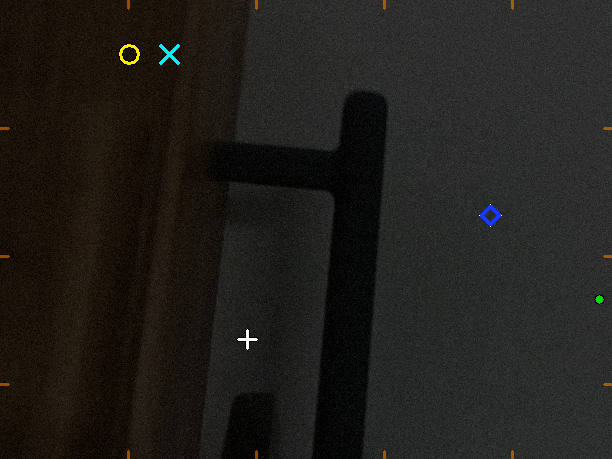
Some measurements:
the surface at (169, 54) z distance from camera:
12 inches
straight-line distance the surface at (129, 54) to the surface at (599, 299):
8 inches
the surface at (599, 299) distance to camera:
16 inches
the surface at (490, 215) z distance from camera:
17 inches
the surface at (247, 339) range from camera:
16 inches
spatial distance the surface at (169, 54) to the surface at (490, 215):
6 inches
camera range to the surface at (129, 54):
12 inches
